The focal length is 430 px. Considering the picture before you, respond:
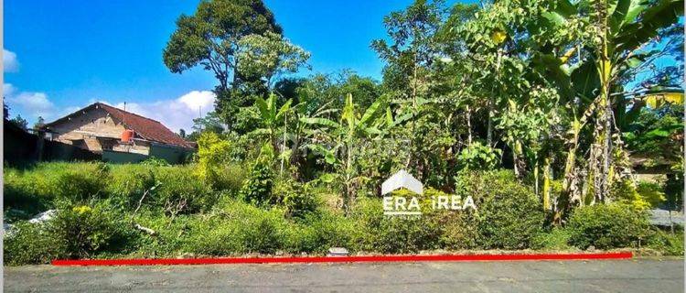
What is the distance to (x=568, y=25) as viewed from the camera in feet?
20.8

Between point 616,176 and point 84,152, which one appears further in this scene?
point 84,152

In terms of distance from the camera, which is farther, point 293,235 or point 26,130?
point 26,130

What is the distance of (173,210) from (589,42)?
698cm

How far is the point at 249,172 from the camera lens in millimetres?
8180

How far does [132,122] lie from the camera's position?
23.8 metres

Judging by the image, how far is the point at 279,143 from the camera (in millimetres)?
9891

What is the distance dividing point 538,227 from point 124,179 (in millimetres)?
7218

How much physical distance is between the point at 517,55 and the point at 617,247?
357 centimetres

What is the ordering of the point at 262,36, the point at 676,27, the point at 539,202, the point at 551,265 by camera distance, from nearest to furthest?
the point at 551,265 < the point at 539,202 < the point at 676,27 < the point at 262,36

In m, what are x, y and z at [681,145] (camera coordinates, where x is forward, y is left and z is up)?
(7.65, -6.07, 0.02)

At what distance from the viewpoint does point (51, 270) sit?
4723 mm

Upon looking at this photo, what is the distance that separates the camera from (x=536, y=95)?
6.98 m

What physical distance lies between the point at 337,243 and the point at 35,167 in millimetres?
10331

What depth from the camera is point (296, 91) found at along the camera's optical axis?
19.9 metres

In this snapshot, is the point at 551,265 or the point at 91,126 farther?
the point at 91,126

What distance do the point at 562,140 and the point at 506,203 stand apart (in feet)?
7.78

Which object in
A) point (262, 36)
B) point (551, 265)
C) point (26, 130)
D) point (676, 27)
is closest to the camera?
point (551, 265)

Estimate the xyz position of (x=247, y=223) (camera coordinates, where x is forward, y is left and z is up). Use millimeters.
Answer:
(5668, 1269, -1026)

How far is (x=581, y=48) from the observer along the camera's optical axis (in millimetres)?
7254

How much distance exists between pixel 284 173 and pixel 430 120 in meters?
3.03

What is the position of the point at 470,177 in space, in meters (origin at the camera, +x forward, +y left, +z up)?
(6.56, -1.96, -0.47)

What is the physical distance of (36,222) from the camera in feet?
17.3
